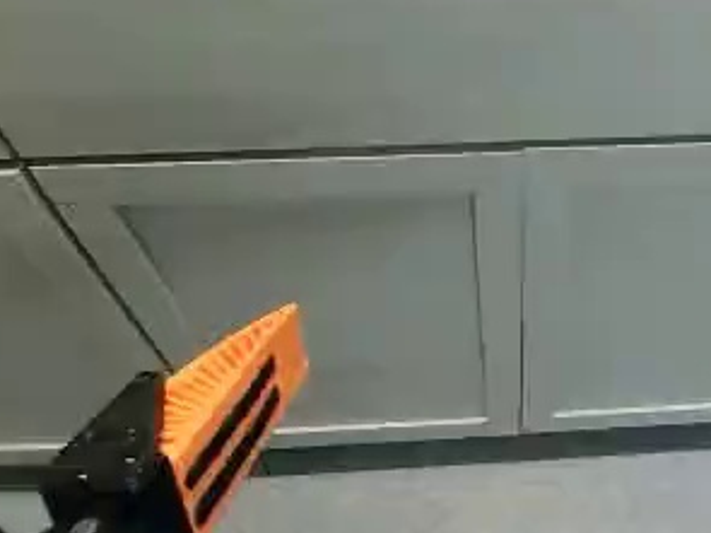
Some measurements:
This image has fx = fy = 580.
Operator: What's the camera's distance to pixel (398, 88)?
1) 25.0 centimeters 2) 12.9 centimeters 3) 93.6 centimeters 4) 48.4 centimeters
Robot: 4
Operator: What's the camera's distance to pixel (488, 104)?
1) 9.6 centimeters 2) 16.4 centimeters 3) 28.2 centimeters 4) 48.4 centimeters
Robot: 4
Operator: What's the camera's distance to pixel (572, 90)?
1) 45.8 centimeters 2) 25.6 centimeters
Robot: 1
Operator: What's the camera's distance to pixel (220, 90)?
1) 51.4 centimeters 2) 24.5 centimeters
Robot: 1
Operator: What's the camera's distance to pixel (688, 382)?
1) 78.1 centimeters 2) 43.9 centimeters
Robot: 1
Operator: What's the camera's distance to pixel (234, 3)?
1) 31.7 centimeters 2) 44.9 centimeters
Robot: 2
